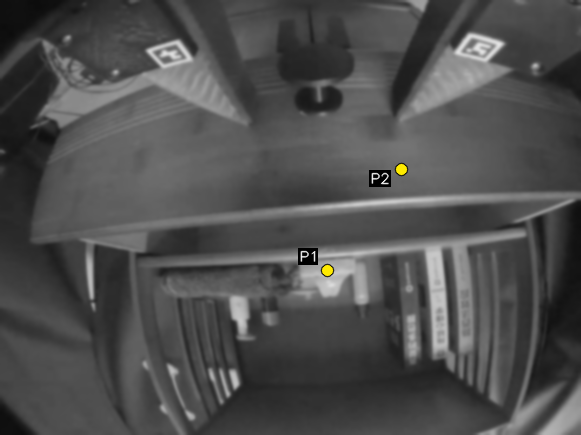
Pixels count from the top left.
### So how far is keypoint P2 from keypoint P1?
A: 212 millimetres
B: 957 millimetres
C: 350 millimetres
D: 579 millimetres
A

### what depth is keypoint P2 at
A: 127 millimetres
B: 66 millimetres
A

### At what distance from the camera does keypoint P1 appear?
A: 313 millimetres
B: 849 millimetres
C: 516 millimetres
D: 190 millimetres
A

